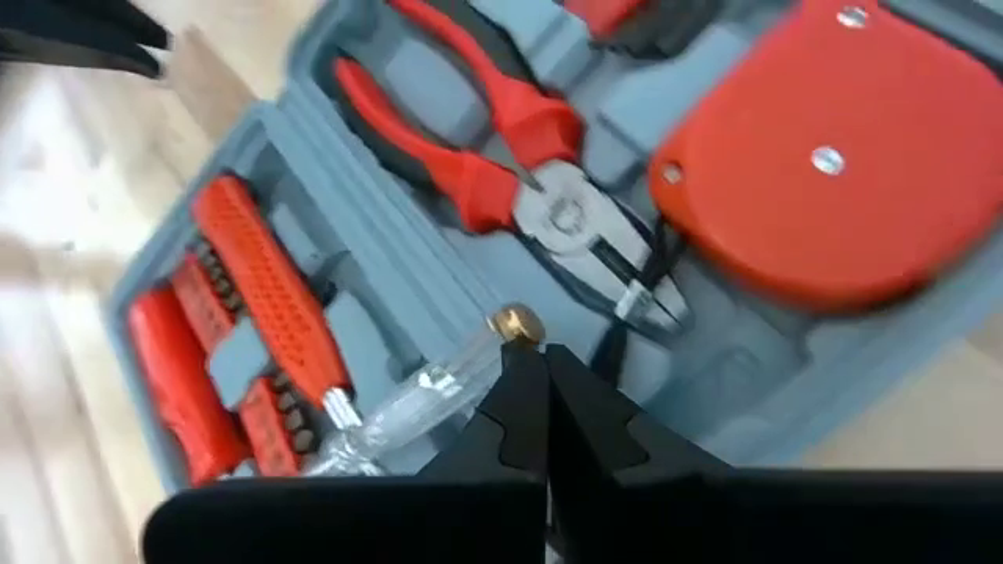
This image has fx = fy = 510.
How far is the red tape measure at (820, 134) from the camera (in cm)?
10.1
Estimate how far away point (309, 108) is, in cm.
17.7
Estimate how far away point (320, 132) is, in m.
0.173
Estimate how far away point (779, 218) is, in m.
0.104
